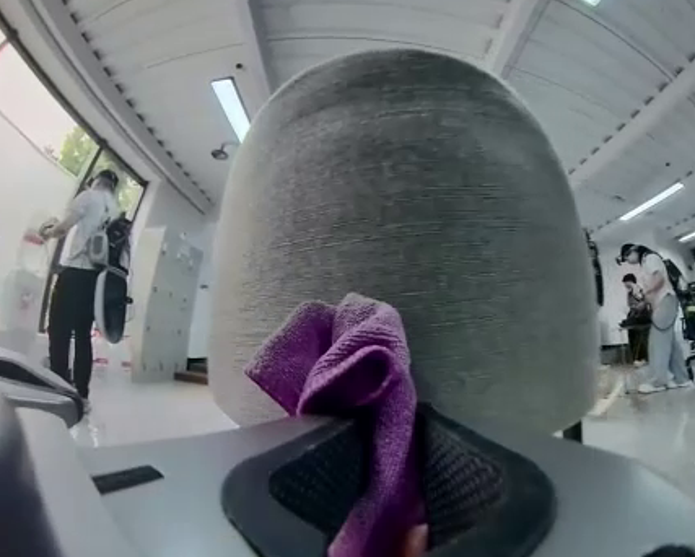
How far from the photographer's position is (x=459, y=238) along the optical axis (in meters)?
0.126

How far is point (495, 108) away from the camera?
12.6 cm

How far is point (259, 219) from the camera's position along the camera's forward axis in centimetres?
17.5

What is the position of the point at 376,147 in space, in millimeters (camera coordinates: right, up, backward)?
(15, 79, -138)

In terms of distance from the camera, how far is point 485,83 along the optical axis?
0.127m

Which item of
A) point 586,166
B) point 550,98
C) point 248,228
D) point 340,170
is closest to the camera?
point 340,170

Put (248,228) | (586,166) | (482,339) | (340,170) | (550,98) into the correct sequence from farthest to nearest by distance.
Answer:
1. (586,166)
2. (550,98)
3. (248,228)
4. (340,170)
5. (482,339)

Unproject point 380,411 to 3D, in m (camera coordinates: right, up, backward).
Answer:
(0.011, -0.052, -0.089)

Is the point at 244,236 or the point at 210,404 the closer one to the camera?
the point at 244,236

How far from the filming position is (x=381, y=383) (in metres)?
0.088

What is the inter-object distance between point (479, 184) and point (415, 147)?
1.71 inches

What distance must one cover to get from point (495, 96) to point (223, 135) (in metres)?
3.588

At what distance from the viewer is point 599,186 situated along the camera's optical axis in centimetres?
241.4

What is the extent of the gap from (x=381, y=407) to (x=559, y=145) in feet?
11.931

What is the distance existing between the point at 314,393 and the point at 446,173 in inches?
5.11

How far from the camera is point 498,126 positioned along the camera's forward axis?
12.6cm

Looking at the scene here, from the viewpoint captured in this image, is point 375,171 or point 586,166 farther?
point 586,166

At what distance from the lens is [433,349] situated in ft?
0.408

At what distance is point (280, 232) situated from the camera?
0.534 ft

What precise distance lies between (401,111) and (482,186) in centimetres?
6.9

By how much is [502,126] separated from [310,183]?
132 mm

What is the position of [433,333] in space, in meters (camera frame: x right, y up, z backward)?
(0.046, -0.030, -0.125)

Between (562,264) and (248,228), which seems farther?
(248,228)
